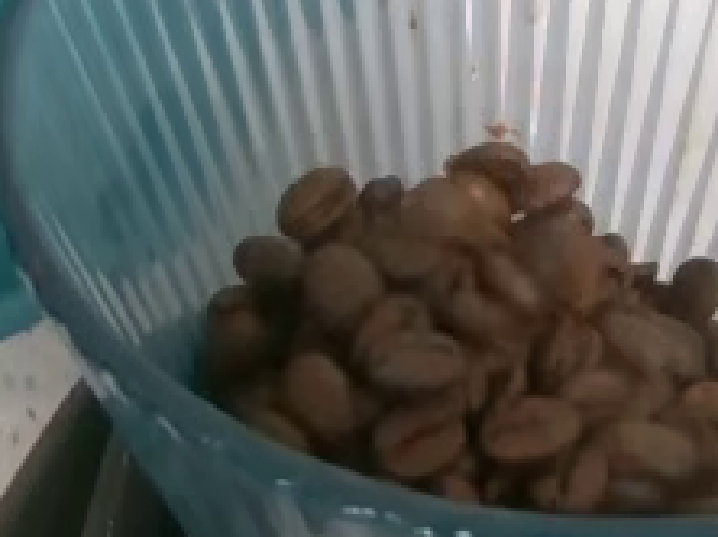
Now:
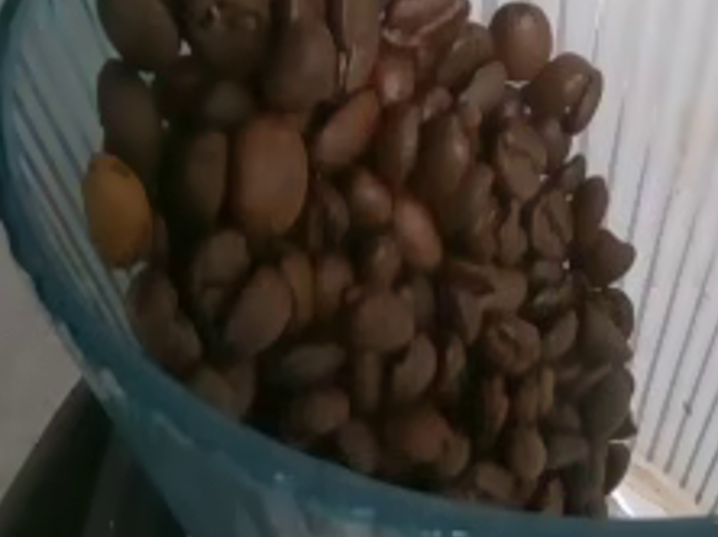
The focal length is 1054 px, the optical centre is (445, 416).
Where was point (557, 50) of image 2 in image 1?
out of view
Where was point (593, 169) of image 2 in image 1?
out of view
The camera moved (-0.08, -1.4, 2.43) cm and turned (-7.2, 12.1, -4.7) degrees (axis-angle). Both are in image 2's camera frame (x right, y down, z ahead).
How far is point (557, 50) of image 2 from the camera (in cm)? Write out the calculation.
In image 1: out of view, so can't triangulate
Depth ≈ 13.5 cm
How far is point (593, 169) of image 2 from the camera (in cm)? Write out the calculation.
In image 1: out of view, so can't triangulate
Depth ≈ 14.6 cm
